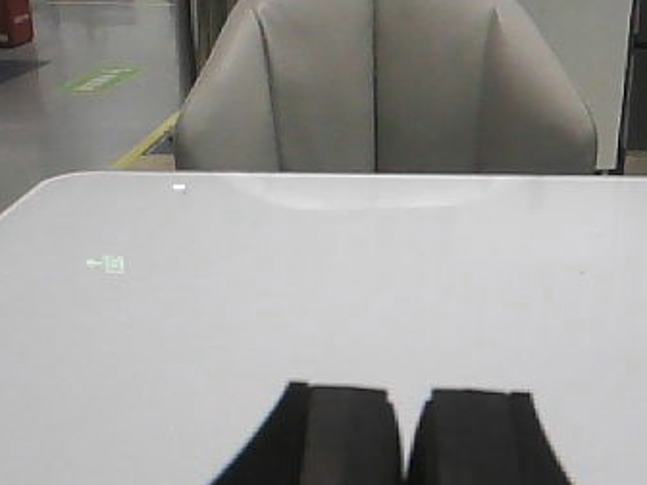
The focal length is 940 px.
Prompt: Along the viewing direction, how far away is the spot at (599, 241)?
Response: Maybe 29.0 inches.

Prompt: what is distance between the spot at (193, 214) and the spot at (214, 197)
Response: Roughly 2.0 inches.

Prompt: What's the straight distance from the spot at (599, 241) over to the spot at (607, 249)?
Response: About 0.8 inches, straight-line.

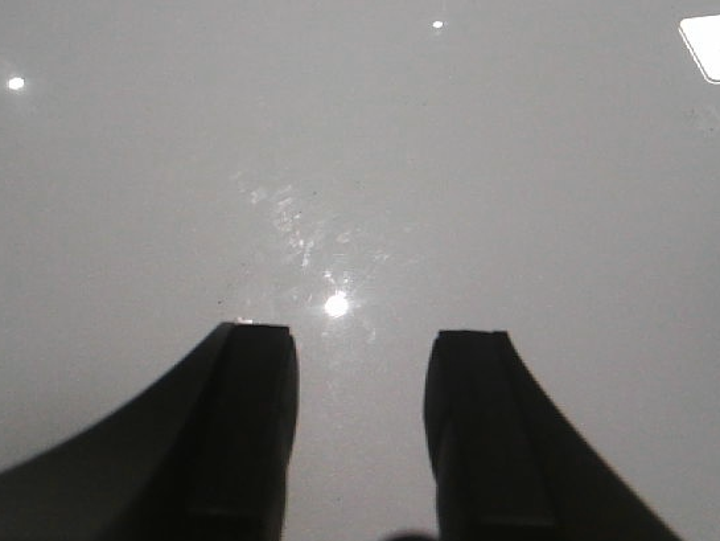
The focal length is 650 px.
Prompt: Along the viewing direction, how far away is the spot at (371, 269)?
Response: Maybe 15.8 inches.

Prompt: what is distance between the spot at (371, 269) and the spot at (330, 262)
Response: Roughly 1.0 inches.

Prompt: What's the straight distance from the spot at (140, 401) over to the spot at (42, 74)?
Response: About 21.1 inches, straight-line.

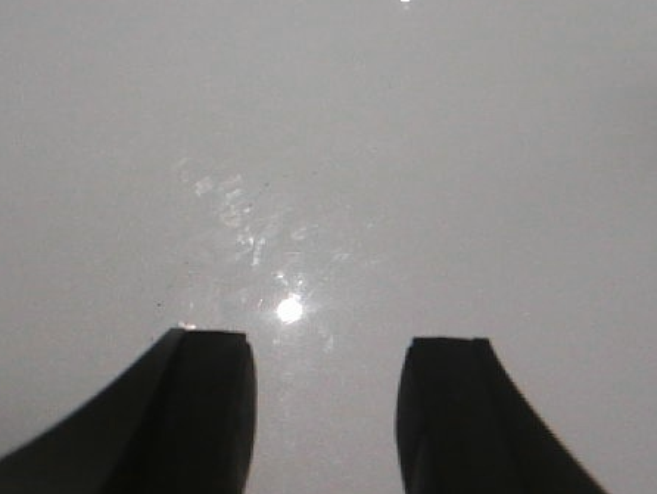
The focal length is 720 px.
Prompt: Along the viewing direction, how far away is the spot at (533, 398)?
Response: Maybe 13.8 inches.

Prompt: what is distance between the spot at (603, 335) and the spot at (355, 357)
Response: Roughly 4.9 inches.

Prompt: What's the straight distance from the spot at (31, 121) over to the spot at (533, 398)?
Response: About 14.3 inches, straight-line.

